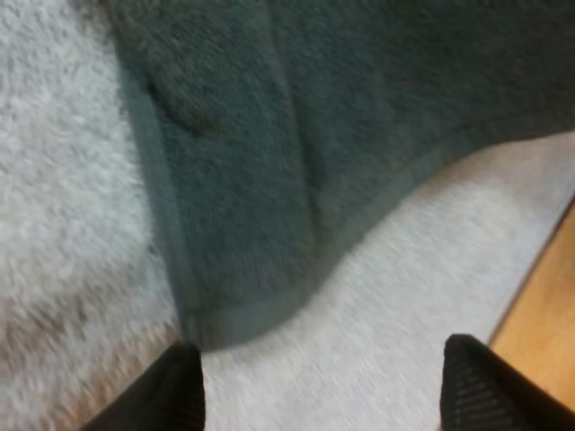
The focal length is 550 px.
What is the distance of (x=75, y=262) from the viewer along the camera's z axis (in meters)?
0.15

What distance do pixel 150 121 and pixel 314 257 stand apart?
79mm

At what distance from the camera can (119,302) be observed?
0.16m

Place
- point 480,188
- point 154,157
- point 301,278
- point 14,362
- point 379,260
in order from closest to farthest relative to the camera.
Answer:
point 14,362
point 154,157
point 301,278
point 379,260
point 480,188

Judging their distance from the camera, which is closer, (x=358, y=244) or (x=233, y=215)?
(x=233, y=215)

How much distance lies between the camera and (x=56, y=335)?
0.496 feet

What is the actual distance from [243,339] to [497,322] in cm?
18.1

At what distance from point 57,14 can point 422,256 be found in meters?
0.19

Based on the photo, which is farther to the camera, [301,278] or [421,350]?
[421,350]

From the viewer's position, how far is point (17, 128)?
0.479 feet

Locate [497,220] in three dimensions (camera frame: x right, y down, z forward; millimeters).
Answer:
(113, -3, 312)

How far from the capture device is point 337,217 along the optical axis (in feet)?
0.69

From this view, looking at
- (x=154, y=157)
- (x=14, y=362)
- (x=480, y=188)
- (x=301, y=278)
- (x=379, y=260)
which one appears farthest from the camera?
(x=480, y=188)

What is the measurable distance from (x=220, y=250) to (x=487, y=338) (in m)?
0.19

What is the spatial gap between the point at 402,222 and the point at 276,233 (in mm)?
81

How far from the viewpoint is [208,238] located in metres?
0.18

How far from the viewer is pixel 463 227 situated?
28.9 cm

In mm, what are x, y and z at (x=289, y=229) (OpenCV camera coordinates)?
(-3, 1, 198)

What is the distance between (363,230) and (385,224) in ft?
0.07

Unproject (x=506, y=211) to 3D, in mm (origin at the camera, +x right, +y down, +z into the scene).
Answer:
(120, -8, 318)

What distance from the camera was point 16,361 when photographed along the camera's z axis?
0.14 metres

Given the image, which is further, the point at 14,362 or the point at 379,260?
the point at 379,260

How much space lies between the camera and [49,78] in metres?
0.15
